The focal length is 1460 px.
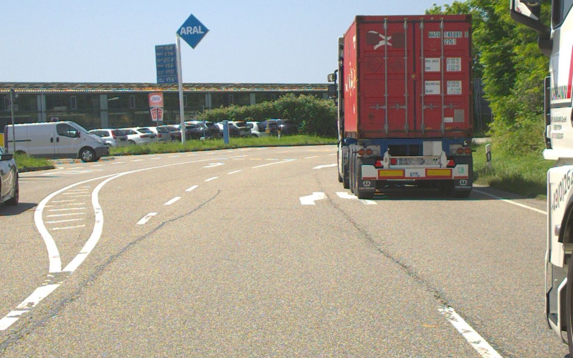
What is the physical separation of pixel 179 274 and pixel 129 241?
4.79 meters

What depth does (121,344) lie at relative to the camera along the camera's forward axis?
10431mm

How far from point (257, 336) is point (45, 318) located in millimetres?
1960

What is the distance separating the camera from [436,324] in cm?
1163

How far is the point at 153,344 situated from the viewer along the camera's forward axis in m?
10.4

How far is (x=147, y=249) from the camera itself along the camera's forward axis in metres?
18.8

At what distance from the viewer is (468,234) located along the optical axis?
22597mm

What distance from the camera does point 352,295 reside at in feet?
45.4

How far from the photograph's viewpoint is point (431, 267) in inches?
664

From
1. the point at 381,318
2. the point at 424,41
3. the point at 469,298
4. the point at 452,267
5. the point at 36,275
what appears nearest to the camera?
the point at 381,318

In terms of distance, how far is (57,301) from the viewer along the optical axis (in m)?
13.0

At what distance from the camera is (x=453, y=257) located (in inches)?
722

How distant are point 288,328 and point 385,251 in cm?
793

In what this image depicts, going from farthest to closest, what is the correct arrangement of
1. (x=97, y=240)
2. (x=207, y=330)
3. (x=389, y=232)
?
(x=389, y=232) > (x=97, y=240) > (x=207, y=330)

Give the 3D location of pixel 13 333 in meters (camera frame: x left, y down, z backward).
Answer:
(2.06, 1.15, -10.97)

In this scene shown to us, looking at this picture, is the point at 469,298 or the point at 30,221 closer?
the point at 469,298

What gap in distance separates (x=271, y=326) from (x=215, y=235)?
990 cm

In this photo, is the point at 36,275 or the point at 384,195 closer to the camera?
the point at 36,275

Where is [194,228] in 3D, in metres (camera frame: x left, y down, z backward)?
(1.46, 0.78, -23.18)

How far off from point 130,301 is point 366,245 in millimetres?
7307

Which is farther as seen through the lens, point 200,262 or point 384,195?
point 384,195

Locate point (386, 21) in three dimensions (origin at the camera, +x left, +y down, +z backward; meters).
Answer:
(-2.05, -3.22, -30.18)

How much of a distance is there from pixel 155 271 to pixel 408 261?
3.35 metres
